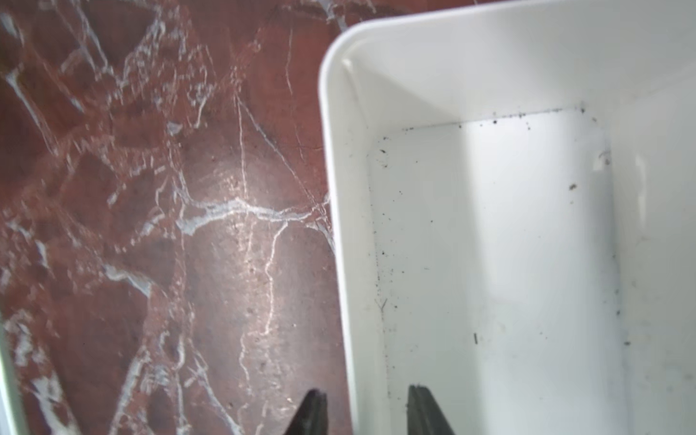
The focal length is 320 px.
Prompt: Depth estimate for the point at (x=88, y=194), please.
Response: 195 mm

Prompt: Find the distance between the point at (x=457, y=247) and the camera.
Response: 164 mm

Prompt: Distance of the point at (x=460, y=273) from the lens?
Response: 165 mm

